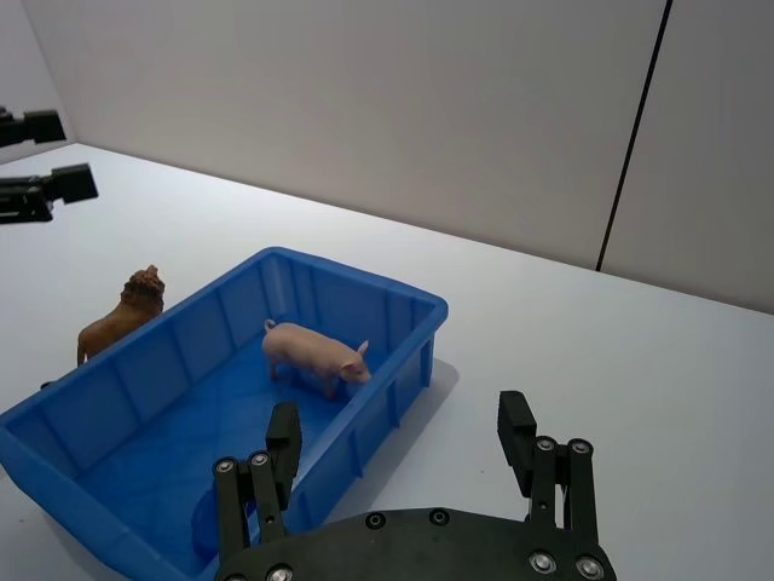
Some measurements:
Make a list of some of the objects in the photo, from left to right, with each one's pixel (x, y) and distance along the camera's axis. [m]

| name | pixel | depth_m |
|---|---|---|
| blue plastic bin | [121, 450] | 0.332 |
| brown toy lion | [142, 297] | 0.395 |
| pink toy pig | [301, 347] | 0.351 |

